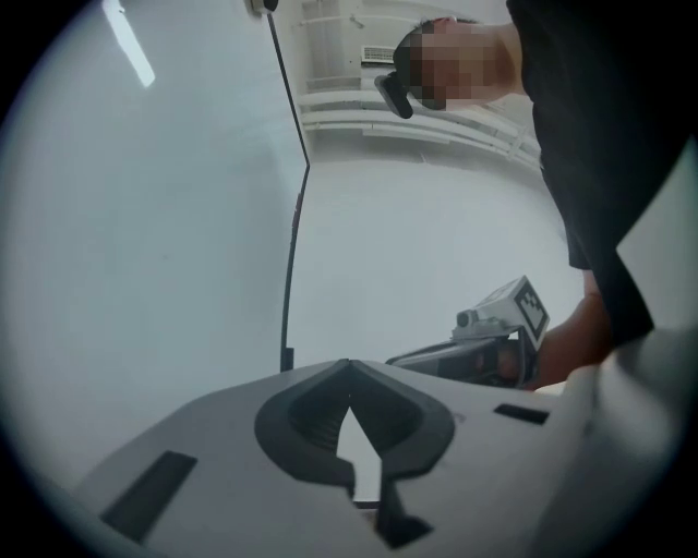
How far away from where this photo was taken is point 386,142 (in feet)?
5.059

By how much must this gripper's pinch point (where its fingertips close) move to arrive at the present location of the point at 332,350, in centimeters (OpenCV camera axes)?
(-9.9, 32.9, 71.7)

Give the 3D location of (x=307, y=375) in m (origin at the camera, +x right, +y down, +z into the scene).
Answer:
(-0.023, 0.053, 0.080)

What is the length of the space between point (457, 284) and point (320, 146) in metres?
1.928

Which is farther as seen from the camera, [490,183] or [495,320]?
[490,183]

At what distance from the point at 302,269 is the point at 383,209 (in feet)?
2.361

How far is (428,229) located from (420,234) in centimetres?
8.5

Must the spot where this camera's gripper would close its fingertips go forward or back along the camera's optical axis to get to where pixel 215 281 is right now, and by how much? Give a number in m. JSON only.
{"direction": "forward", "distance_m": 0.054}

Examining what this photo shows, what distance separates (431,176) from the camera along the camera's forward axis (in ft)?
4.252

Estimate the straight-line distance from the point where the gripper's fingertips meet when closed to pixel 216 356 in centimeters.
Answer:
17.5

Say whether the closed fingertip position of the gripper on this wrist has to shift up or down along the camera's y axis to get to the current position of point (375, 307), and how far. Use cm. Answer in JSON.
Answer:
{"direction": "down", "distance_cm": 11.1}

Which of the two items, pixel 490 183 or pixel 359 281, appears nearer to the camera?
pixel 359 281

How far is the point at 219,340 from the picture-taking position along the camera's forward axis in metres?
0.162

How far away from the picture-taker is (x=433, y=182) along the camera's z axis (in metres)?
1.259

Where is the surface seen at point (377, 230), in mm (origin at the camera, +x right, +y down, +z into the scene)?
(194, -325, 1079)

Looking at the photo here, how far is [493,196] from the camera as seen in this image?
1209 mm

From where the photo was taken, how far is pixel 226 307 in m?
0.180

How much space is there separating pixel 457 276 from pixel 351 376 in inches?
42.67

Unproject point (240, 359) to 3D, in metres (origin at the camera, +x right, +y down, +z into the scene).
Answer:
(-0.155, 0.115, 0.195)

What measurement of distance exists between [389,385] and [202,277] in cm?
20.1

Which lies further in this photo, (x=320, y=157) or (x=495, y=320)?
(x=320, y=157)

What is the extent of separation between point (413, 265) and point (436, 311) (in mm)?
307

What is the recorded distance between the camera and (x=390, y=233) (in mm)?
1066

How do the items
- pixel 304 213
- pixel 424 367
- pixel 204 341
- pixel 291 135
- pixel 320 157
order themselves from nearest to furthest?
pixel 424 367
pixel 204 341
pixel 291 135
pixel 304 213
pixel 320 157

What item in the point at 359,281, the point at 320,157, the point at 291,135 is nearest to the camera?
the point at 291,135

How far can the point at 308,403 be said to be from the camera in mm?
64

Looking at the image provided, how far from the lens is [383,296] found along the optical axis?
3.004 ft
